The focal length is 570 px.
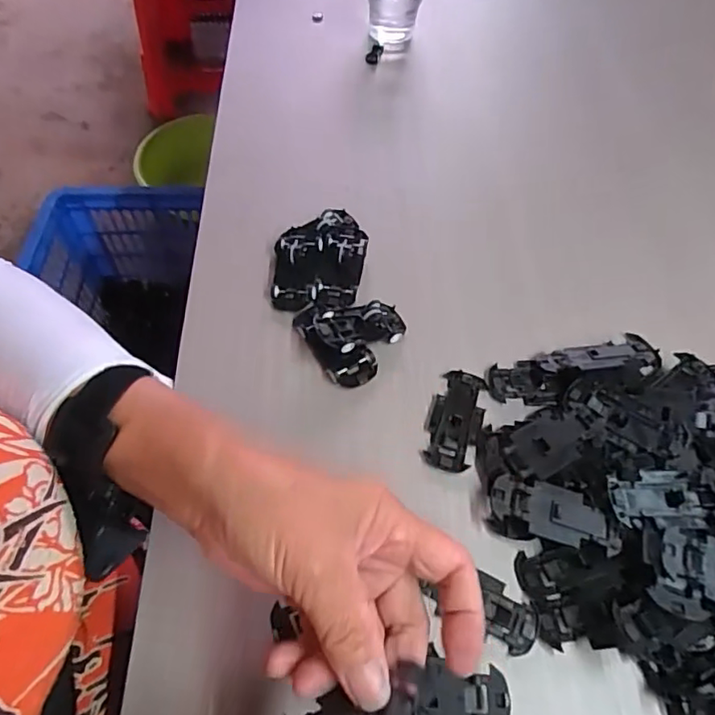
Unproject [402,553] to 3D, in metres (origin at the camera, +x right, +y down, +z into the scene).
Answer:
(0.019, 0.083, 0.253)

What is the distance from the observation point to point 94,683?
0.953ft

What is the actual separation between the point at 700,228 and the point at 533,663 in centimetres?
63.7

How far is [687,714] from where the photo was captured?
0.28 m

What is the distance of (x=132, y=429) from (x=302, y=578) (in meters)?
0.11

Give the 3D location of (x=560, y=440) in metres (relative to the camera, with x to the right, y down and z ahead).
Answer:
(0.110, 0.045, 0.325)

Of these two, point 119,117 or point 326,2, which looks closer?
point 326,2

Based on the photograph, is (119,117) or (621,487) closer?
(621,487)

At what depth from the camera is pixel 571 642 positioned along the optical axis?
0.982 feet

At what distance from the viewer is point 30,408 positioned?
0.922 feet

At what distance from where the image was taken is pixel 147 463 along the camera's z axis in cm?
25.7

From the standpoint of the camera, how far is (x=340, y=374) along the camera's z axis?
14.29 inches

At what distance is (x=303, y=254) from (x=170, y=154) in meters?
1.06

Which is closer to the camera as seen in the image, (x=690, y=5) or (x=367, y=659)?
(x=367, y=659)

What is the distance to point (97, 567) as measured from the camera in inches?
11.27

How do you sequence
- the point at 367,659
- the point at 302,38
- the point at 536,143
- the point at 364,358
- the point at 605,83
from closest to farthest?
the point at 367,659 < the point at 364,358 < the point at 302,38 < the point at 605,83 < the point at 536,143

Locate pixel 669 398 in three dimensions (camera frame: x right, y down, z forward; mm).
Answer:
(177, 22, 344)

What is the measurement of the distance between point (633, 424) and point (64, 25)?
2.13 m

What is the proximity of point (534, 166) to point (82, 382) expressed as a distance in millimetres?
648

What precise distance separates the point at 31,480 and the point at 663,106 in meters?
0.72

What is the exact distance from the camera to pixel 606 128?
0.70 meters

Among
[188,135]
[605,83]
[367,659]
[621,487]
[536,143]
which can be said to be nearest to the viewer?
[367,659]

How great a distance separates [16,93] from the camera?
1.57 metres
